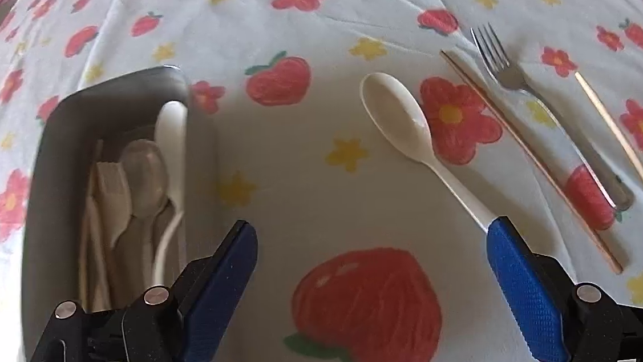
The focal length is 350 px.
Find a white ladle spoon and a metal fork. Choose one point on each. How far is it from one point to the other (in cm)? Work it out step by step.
White ladle spoon: at (394, 109), depth: about 22.9 cm
Metal fork: at (508, 73), depth: about 25.9 cm
Offset across the image: about 9.7 cm
Depth offset = 25.9 - 22.9 = 3.0 cm
Total distance = sqrt(offset across the image^2 + depth offset^2) = sqrt(9.7^2 + 3.0^2) = 10.2 cm
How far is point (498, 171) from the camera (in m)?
0.215
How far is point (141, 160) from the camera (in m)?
0.187
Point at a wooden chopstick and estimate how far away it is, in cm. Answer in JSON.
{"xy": [616, 266], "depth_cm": 17.6}
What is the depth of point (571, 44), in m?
0.288
